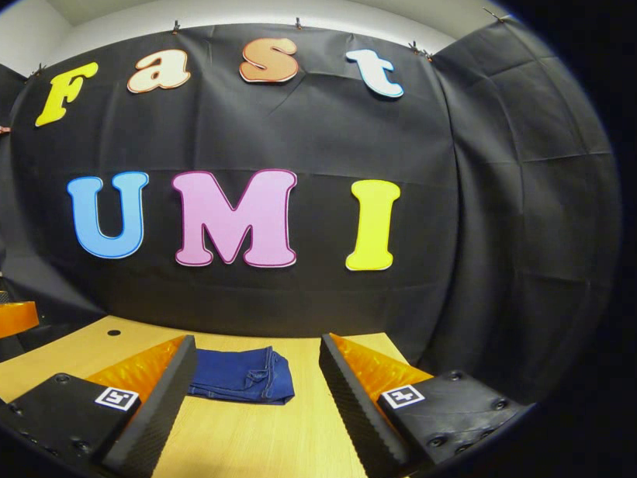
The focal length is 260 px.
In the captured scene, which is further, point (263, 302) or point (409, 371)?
point (263, 302)

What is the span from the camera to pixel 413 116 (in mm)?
627

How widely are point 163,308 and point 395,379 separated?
70.7cm

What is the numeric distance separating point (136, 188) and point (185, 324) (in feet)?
1.533

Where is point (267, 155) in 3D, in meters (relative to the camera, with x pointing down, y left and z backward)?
(-0.229, 0.116, -0.560)

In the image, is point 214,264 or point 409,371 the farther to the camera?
point 214,264

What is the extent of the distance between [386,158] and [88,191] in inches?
33.41

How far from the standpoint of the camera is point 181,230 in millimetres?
556

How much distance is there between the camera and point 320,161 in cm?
59.1

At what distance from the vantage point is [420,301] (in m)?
0.732

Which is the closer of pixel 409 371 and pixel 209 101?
pixel 409 371

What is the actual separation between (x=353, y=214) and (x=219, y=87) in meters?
0.517

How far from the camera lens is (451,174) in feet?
2.222

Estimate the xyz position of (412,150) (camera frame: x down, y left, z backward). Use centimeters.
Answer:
(-27.5, -28.5, -64.0)

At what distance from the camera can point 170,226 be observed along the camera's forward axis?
0.547m

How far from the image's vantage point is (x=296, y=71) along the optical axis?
0.536m

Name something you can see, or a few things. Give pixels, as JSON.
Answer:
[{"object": "jeans", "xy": [242, 376]}]

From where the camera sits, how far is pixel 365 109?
594mm
